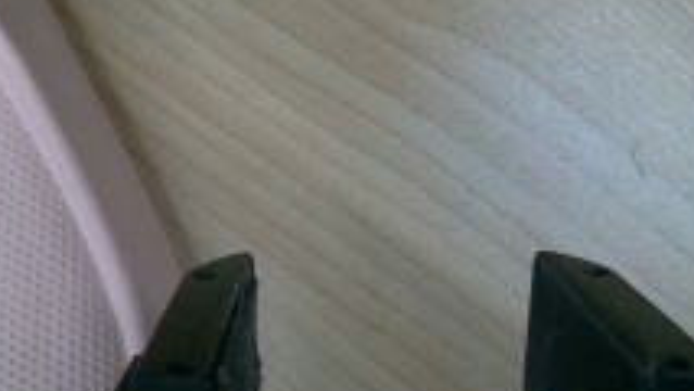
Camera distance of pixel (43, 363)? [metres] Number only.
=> 0.130
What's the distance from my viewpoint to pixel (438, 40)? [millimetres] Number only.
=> 175
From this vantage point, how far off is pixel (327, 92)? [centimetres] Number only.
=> 17.2
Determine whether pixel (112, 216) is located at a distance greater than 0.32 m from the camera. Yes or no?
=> no
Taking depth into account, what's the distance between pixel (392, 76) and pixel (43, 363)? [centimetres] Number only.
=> 10.0
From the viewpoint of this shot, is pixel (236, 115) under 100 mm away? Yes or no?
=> no
